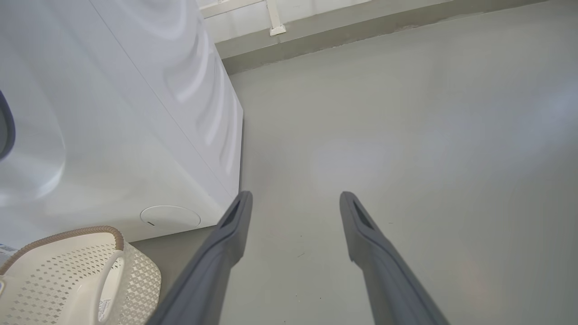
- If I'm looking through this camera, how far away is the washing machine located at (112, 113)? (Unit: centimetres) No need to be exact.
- Estimated at 24 cm.
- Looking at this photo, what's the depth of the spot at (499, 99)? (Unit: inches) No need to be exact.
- That's 19 in.
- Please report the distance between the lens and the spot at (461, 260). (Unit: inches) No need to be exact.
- Estimated at 13 in.
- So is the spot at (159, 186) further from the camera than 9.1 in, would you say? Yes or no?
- yes
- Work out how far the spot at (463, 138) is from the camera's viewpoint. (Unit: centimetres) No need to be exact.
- Maybe 45 cm.
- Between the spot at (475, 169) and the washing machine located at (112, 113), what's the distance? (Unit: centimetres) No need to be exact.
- Approximately 57 cm.
